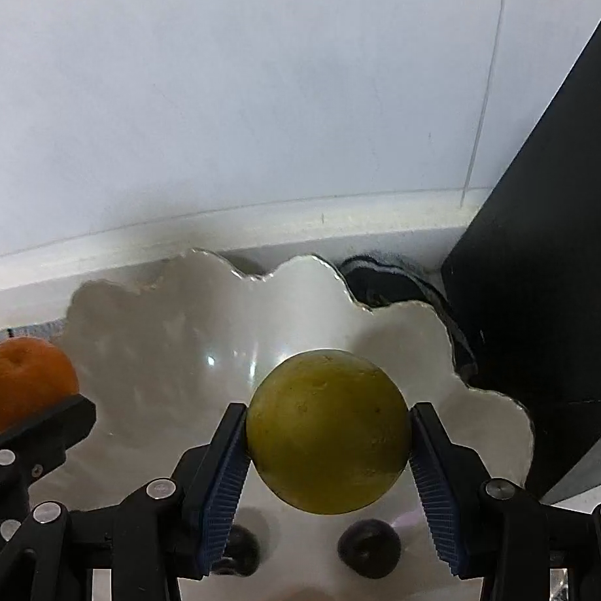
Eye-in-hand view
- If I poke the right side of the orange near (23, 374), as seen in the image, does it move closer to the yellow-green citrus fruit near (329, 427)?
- no
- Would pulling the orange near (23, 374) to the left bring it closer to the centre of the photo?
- no
